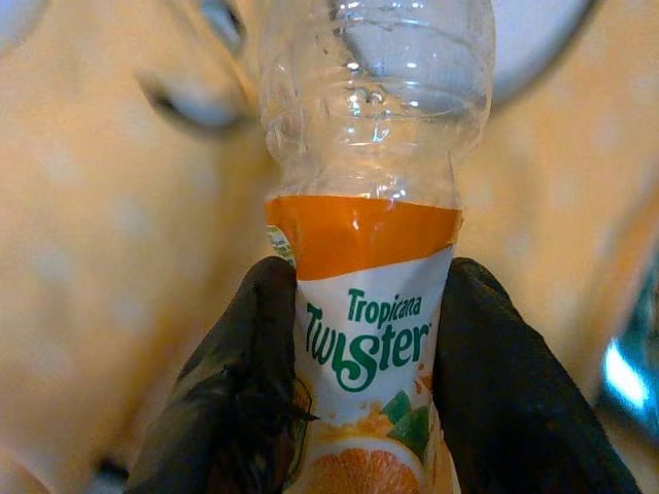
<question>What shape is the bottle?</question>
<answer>Roughly cylindrical, with ridges</answer>
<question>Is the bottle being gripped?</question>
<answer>Yes, it is held between two black gripper fingers.</answer>
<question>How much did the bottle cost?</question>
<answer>Can't tell from the photo.</answer>
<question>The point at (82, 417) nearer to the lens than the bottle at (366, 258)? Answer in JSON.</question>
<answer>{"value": false}</answer>
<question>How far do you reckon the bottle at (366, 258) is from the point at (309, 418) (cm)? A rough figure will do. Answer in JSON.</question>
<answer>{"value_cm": 3}</answer>
